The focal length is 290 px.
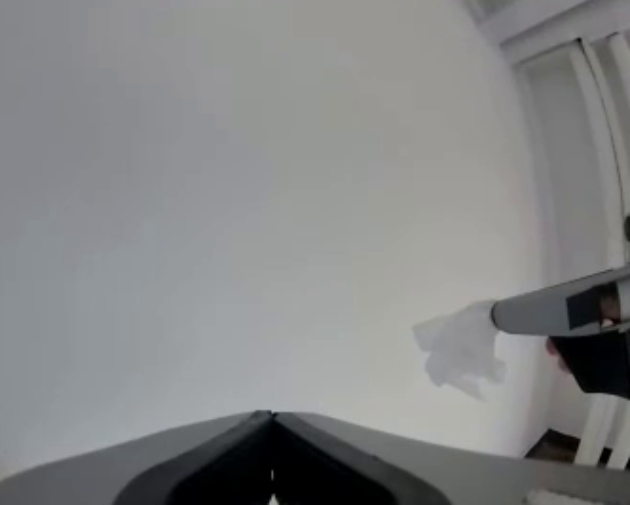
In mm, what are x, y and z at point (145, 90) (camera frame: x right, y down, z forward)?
(-249, -257, 363)

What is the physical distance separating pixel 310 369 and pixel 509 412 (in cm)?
103.4

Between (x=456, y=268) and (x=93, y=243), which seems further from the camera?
(x=456, y=268)

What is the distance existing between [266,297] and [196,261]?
127mm

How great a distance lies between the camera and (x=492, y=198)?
34.57 inches

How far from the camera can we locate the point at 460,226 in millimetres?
755

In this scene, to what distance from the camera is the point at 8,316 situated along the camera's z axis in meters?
0.247

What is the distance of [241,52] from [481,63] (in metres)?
1.001

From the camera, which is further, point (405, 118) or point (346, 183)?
point (405, 118)

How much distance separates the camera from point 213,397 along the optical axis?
1.304 ft

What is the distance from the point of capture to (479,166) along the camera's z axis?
0.843 m

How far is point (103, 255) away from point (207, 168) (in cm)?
20.2

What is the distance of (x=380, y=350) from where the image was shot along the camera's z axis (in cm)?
58.1

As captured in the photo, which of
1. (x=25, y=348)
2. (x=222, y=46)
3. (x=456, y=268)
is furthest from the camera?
(x=456, y=268)

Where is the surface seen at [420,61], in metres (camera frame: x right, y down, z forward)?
(0.307, -0.532, 0.729)

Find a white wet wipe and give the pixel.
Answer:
(462,348)

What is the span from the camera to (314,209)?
0.508 meters

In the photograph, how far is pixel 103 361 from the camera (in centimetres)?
31.5
